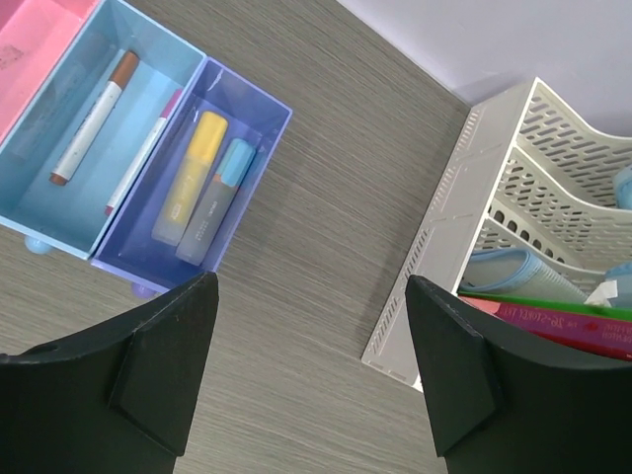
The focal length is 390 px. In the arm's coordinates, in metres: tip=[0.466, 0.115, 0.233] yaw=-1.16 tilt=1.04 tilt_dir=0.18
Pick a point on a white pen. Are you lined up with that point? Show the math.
White pen: at (95, 118)
Going straight down, the gripper lands at: (227, 282)
Gap right in the picture ≈ -0.112 m
Gap up in the picture ≈ 0.128 m
Picture right, in the arm's axes = (cos(yaw), sin(yaw)) = (cos(-1.16), sin(-1.16)) = (0.399, -0.917)
Picture up, in the arm's axes = (-sin(yaw), cos(yaw)) = (0.917, 0.399)
Move = gap right * picture right + gap up * picture up = -0.112 * (0.399, -0.917) + 0.128 * (0.917, 0.399) = (0.073, 0.154) m
Goal = tip + move = (0.466, 0.115) + (0.073, 0.154) = (0.539, 0.269) m
Distance to move = sqrt(0.073^2 + 0.154^2) = 0.170 m
Lined up (within 0.02 m)? 0.170 >= 0.02, so no
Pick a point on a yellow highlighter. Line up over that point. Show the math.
Yellow highlighter: at (176, 211)
Going straight down, the gripper lands at: (227, 282)
Gap right in the picture ≈ -0.047 m
Gap up in the picture ≈ 0.058 m
Picture right, in the arm's axes = (cos(yaw), sin(yaw)) = (cos(-1.16), sin(-1.16)) = (0.399, -0.917)
Picture up, in the arm's axes = (-sin(yaw), cos(yaw)) = (0.917, 0.399)
Move = gap right * picture right + gap up * picture up = -0.047 * (0.399, -0.917) + 0.058 * (0.917, 0.399) = (0.034, 0.066) m
Goal = tip + move = (0.466, 0.115) + (0.034, 0.066) = (0.500, 0.181) m
Distance to move = sqrt(0.034^2 + 0.066^2) = 0.074 m
Lined up before the move (within 0.02 m)? 0.074 >= 0.02, so no
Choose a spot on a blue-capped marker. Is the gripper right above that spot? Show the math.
Blue-capped marker: at (213, 206)
Going straight down, the gripper lands at: (227, 282)
Gap right in the picture ≈ -0.017 m
Gap up in the picture ≈ 0.063 m
Picture right, in the arm's axes = (cos(yaw), sin(yaw)) = (cos(-1.16), sin(-1.16)) = (0.399, -0.917)
Picture up, in the arm's axes = (-sin(yaw), cos(yaw)) = (0.917, 0.399)
Move = gap right * picture right + gap up * picture up = -0.017 * (0.399, -0.917) + 0.063 * (0.917, 0.399) = (0.051, 0.041) m
Goal = tip + move = (0.466, 0.115) + (0.051, 0.041) = (0.517, 0.156) m
Distance to move = sqrt(0.051^2 + 0.041^2) = 0.065 m
Lined up (within 0.02 m)? 0.065 >= 0.02, so no
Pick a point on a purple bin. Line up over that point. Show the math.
Purple bin: at (128, 252)
Going straight down, the gripper lands at: (227, 282)
Gap right in the picture ≈ -0.081 m
Gap up in the picture ≈ 0.023 m
Picture right, in the arm's axes = (cos(yaw), sin(yaw)) = (cos(-1.16), sin(-1.16)) = (0.399, -0.917)
Picture up, in the arm's axes = (-sin(yaw), cos(yaw)) = (0.917, 0.399)
Move = gap right * picture right + gap up * picture up = -0.081 * (0.399, -0.917) + 0.023 * (0.917, 0.399) = (-0.011, 0.083) m
Goal = tip + move = (0.466, 0.115) + (-0.011, 0.083) = (0.455, 0.198) m
Distance to move = sqrt((-0.011)^2 + 0.083^2) = 0.084 m
Lined up before the move (within 0.02 m)? 0.084 >= 0.02, so no
